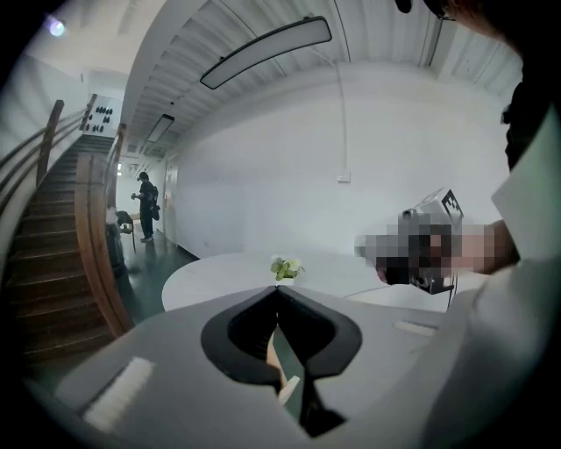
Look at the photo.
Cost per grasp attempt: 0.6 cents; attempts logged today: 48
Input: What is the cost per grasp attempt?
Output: 0.6 cents
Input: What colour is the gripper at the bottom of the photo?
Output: The gripper is black.
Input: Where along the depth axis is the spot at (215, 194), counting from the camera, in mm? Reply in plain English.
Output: Around 1727 mm.
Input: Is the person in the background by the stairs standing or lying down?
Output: Standing
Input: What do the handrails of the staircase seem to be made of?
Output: They seem to be made of wood.
